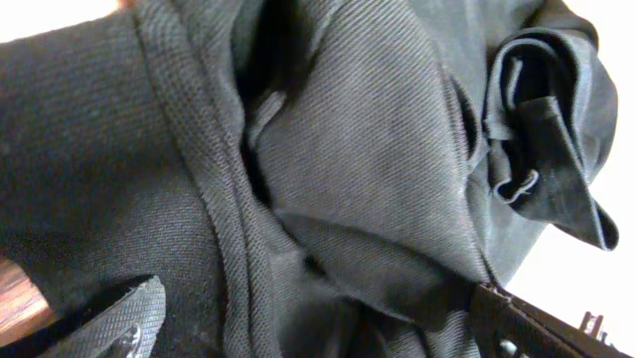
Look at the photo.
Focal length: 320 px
further back: the spot at <74, 81> or the spot at <339, 246> - The spot at <339, 246>
the spot at <339, 246> → the spot at <487, 319> length - 46 mm
Euclidean distance the spot at <38, 119> to the spot at <74, 81> - 12 mm
viewer distance to the spot at <38, 119> - 72 mm
camera range to the spot at <156, 317> - 92 mm
camera-to-spot at <487, 319> distance - 87 mm
